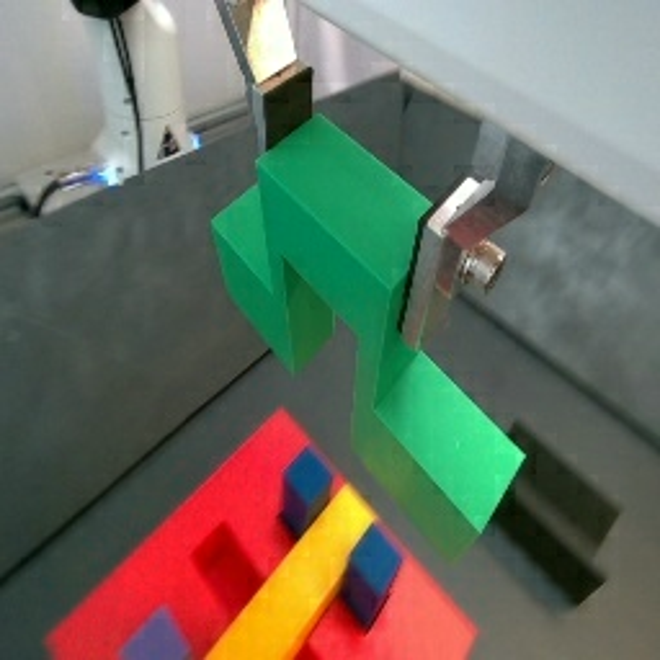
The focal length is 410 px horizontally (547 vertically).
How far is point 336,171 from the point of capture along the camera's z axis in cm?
14.5

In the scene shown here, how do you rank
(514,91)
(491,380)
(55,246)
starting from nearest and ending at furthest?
(514,91), (55,246), (491,380)

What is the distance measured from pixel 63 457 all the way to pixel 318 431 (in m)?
0.260

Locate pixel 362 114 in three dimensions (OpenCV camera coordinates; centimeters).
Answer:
(6.4, -26.2, 64.5)

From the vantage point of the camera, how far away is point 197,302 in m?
0.470

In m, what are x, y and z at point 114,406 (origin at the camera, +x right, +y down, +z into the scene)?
(-0.213, 0.057, 0.412)

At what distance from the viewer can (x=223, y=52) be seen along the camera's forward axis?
36.45 inches

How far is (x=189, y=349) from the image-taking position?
463 millimetres

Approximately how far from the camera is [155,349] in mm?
440

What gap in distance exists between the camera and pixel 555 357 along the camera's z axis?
57.1 centimetres

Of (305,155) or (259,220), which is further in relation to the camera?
(259,220)

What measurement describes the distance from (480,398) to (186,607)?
39.5 cm

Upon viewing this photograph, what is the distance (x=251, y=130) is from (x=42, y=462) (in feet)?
1.187

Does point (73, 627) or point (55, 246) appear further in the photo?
point (55, 246)

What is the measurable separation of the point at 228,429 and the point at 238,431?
1.2 centimetres

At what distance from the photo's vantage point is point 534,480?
1.484 feet

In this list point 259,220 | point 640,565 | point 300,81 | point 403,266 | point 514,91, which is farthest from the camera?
point 640,565

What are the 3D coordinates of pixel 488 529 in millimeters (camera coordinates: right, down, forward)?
(178, 158, 429)

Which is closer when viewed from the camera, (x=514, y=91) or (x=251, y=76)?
(x=514, y=91)

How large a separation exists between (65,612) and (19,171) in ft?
2.088

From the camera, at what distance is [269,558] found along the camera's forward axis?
1.103 ft

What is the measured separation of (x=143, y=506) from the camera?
40.4 centimetres

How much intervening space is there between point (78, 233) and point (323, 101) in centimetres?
36.3
